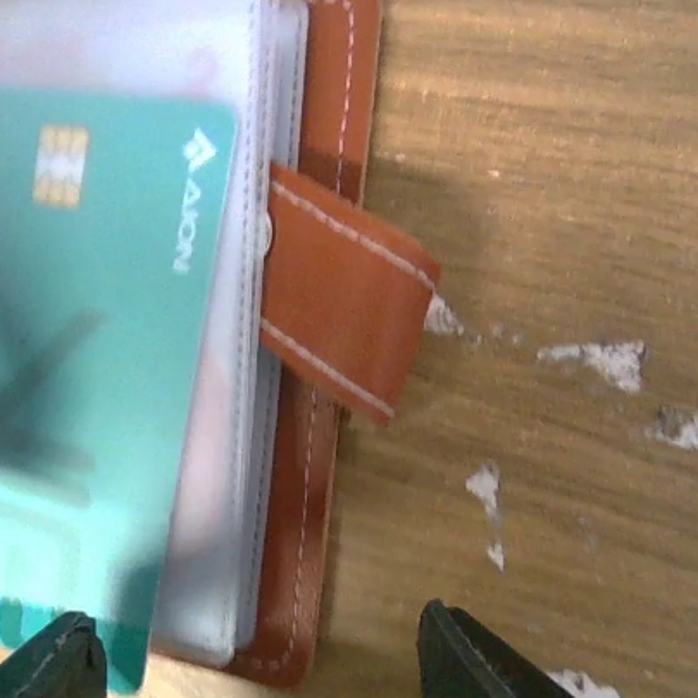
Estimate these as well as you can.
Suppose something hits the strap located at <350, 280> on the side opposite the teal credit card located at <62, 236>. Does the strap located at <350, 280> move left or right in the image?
left
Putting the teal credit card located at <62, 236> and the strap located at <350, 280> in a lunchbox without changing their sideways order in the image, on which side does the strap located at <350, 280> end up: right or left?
right
